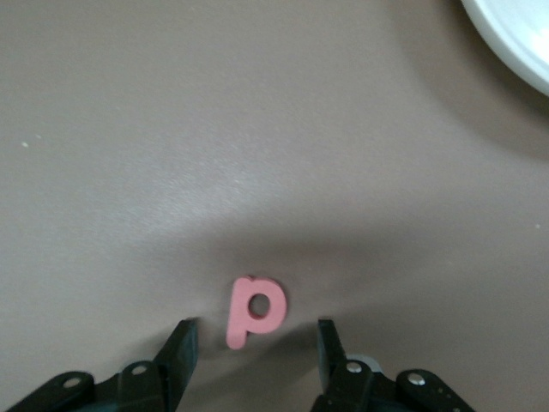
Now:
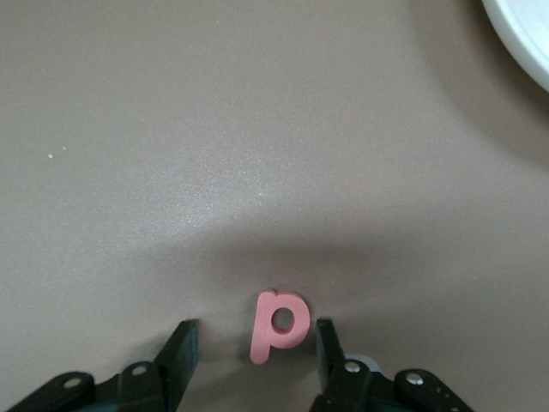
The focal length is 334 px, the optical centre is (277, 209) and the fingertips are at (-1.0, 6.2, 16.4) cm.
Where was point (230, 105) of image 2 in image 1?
[207, 93]
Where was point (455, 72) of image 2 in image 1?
[440, 71]
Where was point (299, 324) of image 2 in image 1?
[275, 310]
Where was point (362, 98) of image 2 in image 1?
[346, 95]
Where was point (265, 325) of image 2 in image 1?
[241, 311]
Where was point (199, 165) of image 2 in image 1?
[175, 153]
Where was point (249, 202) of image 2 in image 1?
[226, 189]
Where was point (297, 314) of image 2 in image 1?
[273, 300]
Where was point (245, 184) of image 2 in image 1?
[221, 171]
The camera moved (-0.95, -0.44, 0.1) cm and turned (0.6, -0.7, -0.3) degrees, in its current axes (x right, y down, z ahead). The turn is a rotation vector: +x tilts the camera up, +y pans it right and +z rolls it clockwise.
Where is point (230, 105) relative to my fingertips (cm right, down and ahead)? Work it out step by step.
Same point in image 1: (207, 93)
Lens distortion: small
Corrected for the turn = (207, 93) rotated by (-0.6, 0.7, 0.3) degrees = (212, 97)
Disparity in x = 212 − 230 = -18 px
Pixels from centre = 212 − 277 = -65 px
Depth = (focal length × move right − pixels from centre × move ahead) ÷ disparity = (334 × (-0.95) − (-65) × 0.1) ÷ (-18) = (-317.3 − (-6.5)) ÷ (-18) = -310.8 ÷ (-18) = 17.3 cm
Right of the camera = (x − centre x) × depth ÷ focal length = (230 − 277) × 17.3 ÷ 334 = -2.4 cm
Down from the camera = (y − centre y) × depth ÷ focal length = (105 − 209) × 17.3 ÷ 334 = -5.4 cm
Offset = (right, down, depth) − fingertips = (-2.4, -5.4, 17.3) − (-1.0, 6.2, 16.4) = (-1.4, -11.6, 0.9) cm
Is that point where the fingertips would close? no
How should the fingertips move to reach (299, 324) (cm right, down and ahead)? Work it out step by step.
Same point in image 1: (275, 310)
Lens distortion: small
Corrected for the turn = (275, 310) rotated by (-0.6, 0.7, 0.3) degrees = (279, 314)
Disparity in x = 279 − 299 = -20 px
Pixels from centre = 279 − 277 = 2 px
Depth = (focal length × move right − pixels from centre × move ahead) ÷ disparity = (334 × (-0.95) − 2 × 0.1) ÷ (-20) = (-317.3 − 0.2) ÷ (-20) = -317.5 ÷ (-20) = 15.9 cm
Right of the camera = (x − centre x) × depth ÷ focal length = (299 − 277) × 15.9 ÷ 334 = 1.0 cm
Down from the camera = (y − centre y) × depth ÷ focal length = (324 − 209) × 15.9 ÷ 334 = 5.5 cm
Offset = (right, down, depth) − fingertips = (1.0, 5.5, 15.9) − (-1.0, 6.2, 16.4) = (2.0, -0.7, -0.5) cm
Is that point where the fingertips would close? maybe
